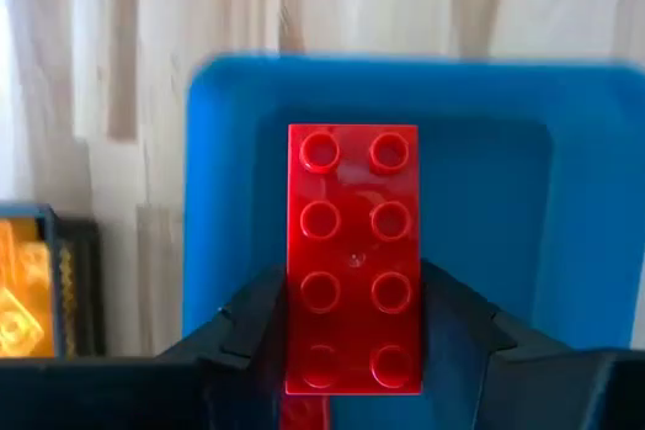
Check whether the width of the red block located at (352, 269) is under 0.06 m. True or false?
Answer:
True
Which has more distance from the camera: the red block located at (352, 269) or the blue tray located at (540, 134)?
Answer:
blue tray
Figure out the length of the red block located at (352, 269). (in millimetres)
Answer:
60
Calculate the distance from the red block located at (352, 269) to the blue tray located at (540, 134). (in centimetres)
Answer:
17.4
